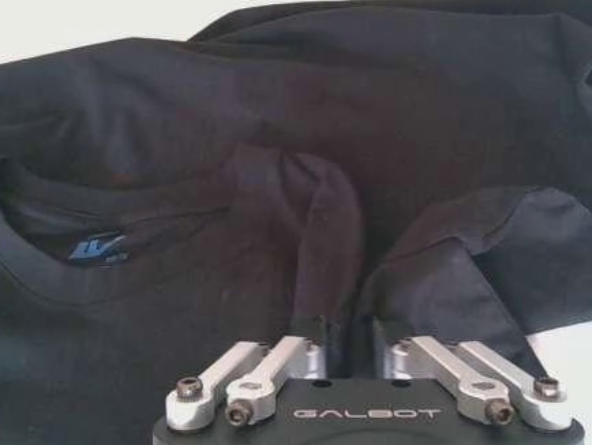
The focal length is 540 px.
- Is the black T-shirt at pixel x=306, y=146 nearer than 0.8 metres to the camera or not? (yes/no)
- yes
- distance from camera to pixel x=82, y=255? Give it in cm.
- ~32.3 centimetres
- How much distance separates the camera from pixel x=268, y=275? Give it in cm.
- ~28.4 centimetres
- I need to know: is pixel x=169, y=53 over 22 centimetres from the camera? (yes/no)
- yes
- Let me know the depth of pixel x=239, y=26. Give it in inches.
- ~15.7 inches
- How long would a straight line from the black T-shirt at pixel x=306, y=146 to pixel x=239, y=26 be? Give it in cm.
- ~13.6 centimetres
